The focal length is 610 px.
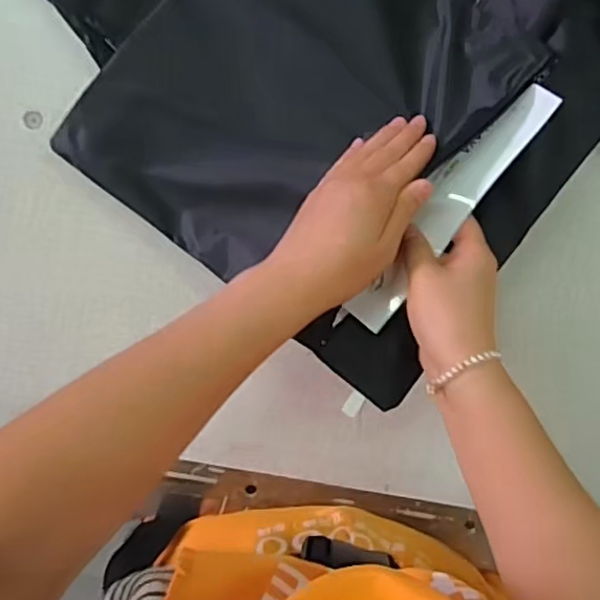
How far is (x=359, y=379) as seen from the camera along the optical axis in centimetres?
42.8

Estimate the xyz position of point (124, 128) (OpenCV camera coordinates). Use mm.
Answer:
(-122, -129, 476)

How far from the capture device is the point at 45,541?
32.3cm

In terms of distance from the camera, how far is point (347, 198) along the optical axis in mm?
374

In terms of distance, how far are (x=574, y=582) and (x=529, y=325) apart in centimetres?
21.8

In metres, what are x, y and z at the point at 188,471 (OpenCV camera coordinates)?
(-0.078, 0.130, 0.517)

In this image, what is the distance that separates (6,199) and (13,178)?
1.7cm

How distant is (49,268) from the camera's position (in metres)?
0.522

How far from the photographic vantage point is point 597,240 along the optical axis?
0.473m

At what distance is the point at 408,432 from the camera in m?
0.504

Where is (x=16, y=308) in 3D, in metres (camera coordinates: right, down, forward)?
(-0.206, 0.003, 0.526)

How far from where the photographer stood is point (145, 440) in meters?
0.357

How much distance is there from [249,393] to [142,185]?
0.586ft

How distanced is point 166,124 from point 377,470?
0.314 m

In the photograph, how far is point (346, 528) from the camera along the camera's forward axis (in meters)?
0.432

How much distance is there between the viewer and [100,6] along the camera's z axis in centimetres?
47.9
